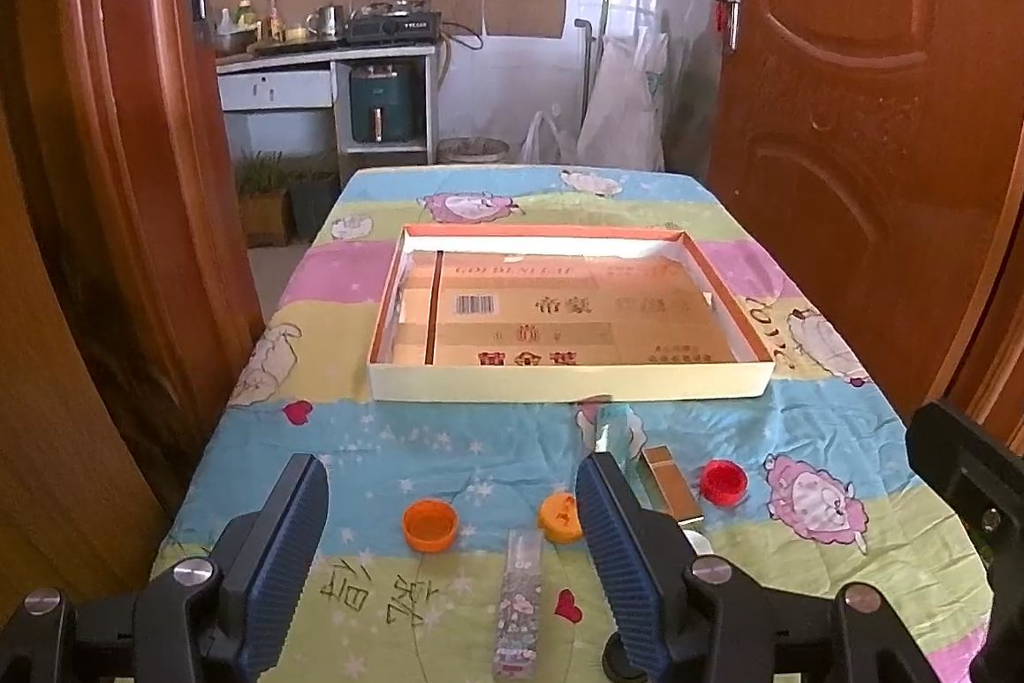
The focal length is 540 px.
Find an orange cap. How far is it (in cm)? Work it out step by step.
Location: (427, 525)
Endpoints: (403, 525), (457, 525)
Size in the image = 457 − 403 = 54 px
Real size ≈ 3.0 cm
Distance = focal length × real size ÷ size in the image = 540 × 3.0 ÷ 54 = 30.0 cm
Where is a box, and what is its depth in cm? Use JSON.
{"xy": [535, 314], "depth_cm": 45.9}
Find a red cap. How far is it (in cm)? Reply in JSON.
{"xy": [722, 477], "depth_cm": 30.1}
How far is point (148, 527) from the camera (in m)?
0.285
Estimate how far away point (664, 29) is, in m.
1.949
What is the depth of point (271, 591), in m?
0.078
